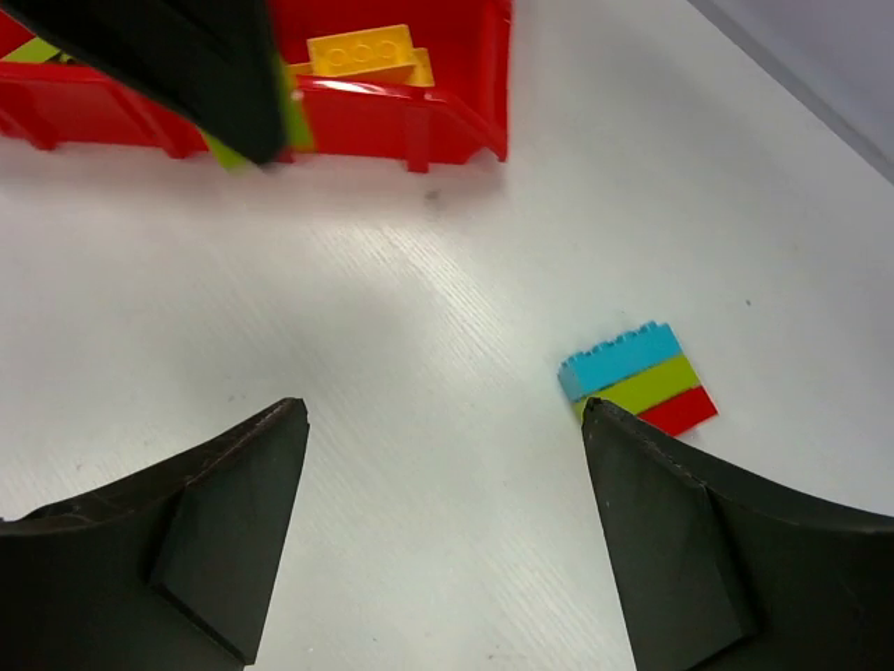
If you crop this photo a little at a time from the top edge, which of the red plastic brick @ (680, 413) or the yellow lego @ (377, 55) gets cut off first?
the yellow lego
Which way, left or right in the image, would the yellow lego @ (377, 55) be shoved if the red plastic brick @ (680, 413) were pushed straight into it?
left
If you cut out the red plastic brick @ (680, 413) and the yellow lego @ (377, 55) and pasted them in a row reversing their left-to-right order, which would be leftmost, the yellow lego @ (377, 55) or the red plastic brick @ (680, 413)?
the red plastic brick
